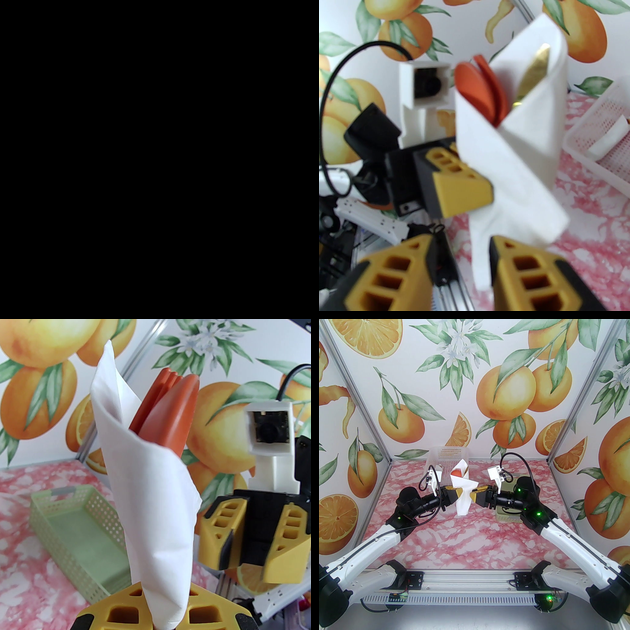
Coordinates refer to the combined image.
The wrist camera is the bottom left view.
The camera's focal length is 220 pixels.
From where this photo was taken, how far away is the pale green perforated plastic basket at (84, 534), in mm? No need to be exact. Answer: 538mm
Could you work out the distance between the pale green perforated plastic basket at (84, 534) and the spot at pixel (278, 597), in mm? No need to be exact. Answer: 498mm
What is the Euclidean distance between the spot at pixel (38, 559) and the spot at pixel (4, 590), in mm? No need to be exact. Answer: 119mm
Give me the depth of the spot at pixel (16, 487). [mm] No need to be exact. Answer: 520mm
